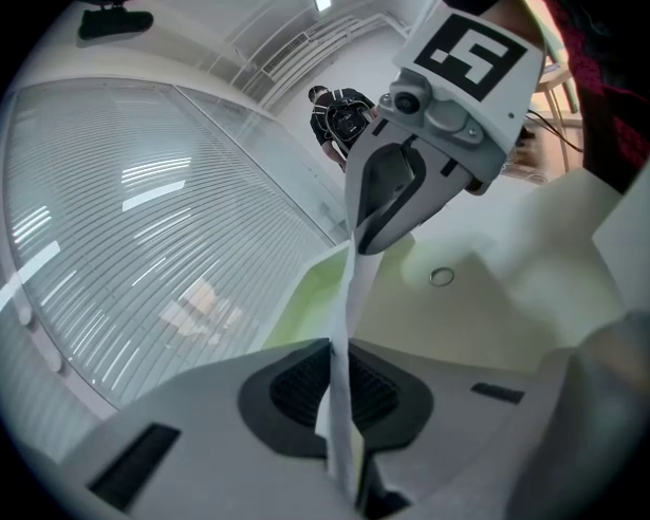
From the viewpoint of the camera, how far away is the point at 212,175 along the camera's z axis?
19.54 inches

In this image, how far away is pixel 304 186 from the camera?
116.1cm

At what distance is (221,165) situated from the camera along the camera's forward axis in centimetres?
56.0

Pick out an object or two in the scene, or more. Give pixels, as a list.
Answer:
- small ring (442, 275)
- person (345, 121)
- paper (345, 310)
- green tray (305, 299)

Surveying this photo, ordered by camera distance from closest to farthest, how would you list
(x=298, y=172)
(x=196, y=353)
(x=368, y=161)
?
(x=368, y=161)
(x=196, y=353)
(x=298, y=172)

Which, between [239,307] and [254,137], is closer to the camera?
[239,307]

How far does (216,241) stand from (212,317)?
21.3 centimetres

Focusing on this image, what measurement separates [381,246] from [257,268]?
428 millimetres

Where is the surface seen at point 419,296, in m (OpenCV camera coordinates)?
(0.118, 0.046, 0.181)

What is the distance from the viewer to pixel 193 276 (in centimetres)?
30.6

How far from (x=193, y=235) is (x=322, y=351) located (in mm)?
443

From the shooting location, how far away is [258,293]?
0.425 meters

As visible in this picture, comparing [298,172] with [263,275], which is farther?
[298,172]

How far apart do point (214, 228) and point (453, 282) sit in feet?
1.814

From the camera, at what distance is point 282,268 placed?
55.5cm

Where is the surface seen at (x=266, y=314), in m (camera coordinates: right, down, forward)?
(-0.159, 0.148, 0.409)

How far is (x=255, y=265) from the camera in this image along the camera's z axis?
466 mm

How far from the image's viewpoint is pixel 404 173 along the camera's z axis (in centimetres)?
12.9
